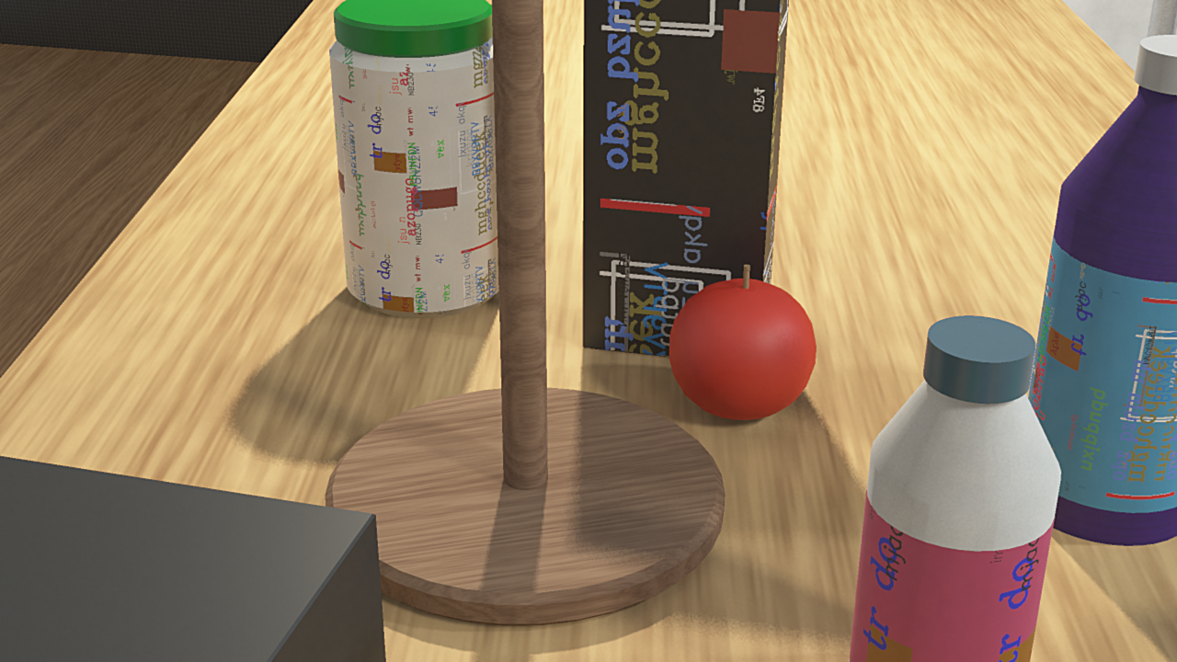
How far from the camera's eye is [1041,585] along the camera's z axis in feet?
1.456

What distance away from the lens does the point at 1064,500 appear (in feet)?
1.858

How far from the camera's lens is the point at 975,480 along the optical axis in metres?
0.417

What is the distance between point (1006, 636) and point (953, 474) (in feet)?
0.189

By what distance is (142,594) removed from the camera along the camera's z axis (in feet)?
1.375

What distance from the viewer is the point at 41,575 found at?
427 mm

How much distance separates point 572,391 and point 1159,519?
241 millimetres

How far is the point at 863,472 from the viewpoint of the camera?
61.0 centimetres

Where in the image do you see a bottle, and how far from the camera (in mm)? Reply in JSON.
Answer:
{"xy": [958, 507], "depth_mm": 418}

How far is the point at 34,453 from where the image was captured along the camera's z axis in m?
0.621

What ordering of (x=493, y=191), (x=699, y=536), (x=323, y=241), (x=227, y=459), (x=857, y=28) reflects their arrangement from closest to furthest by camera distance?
(x=699, y=536)
(x=227, y=459)
(x=493, y=191)
(x=323, y=241)
(x=857, y=28)

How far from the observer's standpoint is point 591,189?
0.673 m

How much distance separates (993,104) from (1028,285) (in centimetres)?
31.5

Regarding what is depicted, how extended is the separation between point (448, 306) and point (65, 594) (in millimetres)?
334

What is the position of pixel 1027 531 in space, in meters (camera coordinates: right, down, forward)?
(0.125, 0.057, 0.424)

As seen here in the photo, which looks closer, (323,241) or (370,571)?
(370,571)

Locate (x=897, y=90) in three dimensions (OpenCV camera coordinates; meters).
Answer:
(0.225, -0.175, 1.083)

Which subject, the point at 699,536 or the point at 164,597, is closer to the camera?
the point at 164,597
